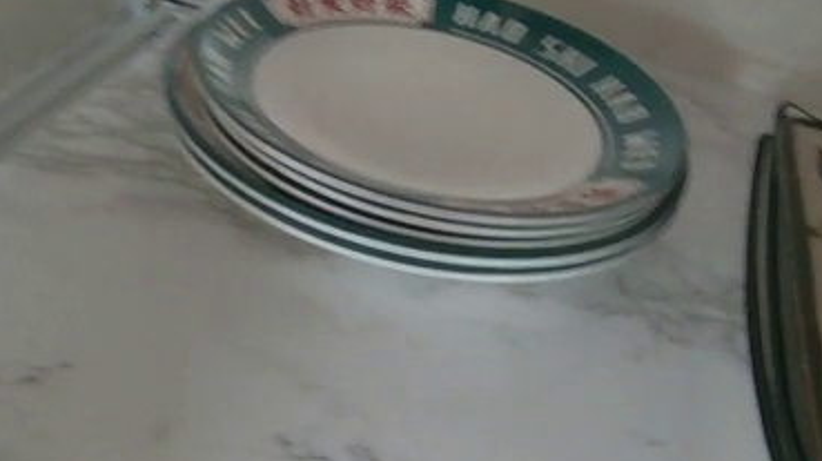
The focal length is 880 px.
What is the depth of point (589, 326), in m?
0.291
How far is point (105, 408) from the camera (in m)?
0.237
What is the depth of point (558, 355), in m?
0.278
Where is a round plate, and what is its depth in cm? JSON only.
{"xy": [446, 101], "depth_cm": 33.9}
